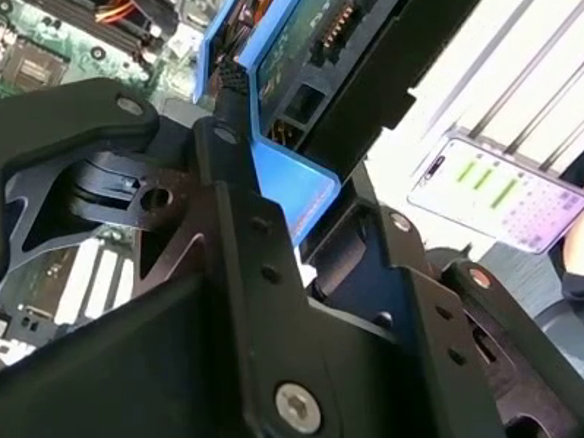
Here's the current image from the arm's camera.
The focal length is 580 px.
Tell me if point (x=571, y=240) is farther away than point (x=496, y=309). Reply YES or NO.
YES
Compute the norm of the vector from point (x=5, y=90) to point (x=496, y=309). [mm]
432
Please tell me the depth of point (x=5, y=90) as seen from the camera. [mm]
434
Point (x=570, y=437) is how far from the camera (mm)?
96
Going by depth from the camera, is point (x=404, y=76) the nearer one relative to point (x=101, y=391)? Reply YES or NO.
NO
